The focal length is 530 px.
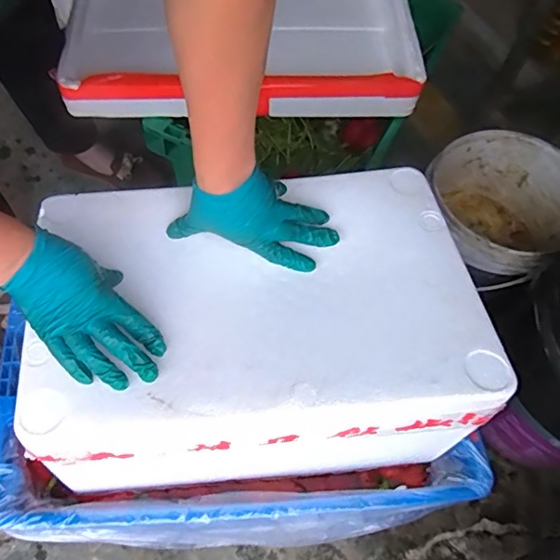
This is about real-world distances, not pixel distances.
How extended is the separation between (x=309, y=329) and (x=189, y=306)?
12.6cm

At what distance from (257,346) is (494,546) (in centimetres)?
59.6

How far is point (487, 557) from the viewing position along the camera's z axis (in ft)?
2.850

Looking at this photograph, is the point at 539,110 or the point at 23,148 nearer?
the point at 23,148

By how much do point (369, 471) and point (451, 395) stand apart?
0.219m

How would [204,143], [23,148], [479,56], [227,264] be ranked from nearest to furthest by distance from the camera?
[204,143], [227,264], [23,148], [479,56]

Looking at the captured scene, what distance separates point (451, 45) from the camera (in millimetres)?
1471

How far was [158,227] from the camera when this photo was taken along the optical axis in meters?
0.592

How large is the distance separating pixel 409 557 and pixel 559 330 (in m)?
0.423

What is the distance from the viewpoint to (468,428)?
0.572 meters

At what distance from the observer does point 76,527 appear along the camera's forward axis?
56.2 cm

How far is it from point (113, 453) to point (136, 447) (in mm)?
23

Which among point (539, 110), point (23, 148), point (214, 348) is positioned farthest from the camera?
point (539, 110)

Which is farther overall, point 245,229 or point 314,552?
point 314,552

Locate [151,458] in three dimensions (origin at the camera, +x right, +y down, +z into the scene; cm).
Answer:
(-12.8, 17.5, 50.9)

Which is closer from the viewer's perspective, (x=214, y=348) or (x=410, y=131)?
(x=214, y=348)

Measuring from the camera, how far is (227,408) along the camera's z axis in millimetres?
481

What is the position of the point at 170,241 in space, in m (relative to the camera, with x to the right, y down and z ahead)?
(-0.129, -0.044, 0.592)

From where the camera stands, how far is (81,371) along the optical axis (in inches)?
18.49

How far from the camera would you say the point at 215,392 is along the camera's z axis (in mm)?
490

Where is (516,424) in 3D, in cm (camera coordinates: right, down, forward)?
(33.8, 21.0, 83.3)

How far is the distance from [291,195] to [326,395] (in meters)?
0.248

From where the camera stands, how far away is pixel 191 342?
1.719 feet
